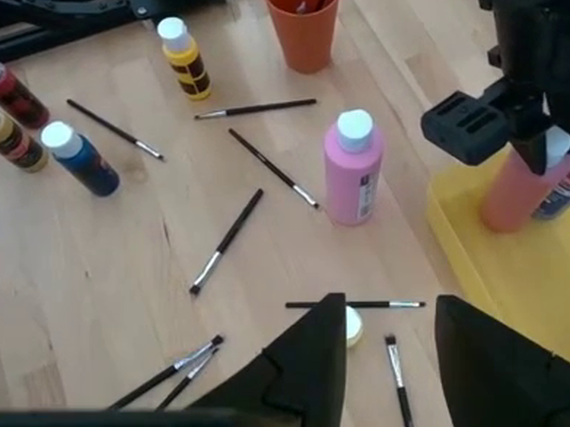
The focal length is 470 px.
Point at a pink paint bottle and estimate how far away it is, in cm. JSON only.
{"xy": [356, 143], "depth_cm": 36.4}
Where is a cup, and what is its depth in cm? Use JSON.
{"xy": [303, 28], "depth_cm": 48.9}
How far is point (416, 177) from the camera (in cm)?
53.0
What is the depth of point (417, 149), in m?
0.542
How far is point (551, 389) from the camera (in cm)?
6.4
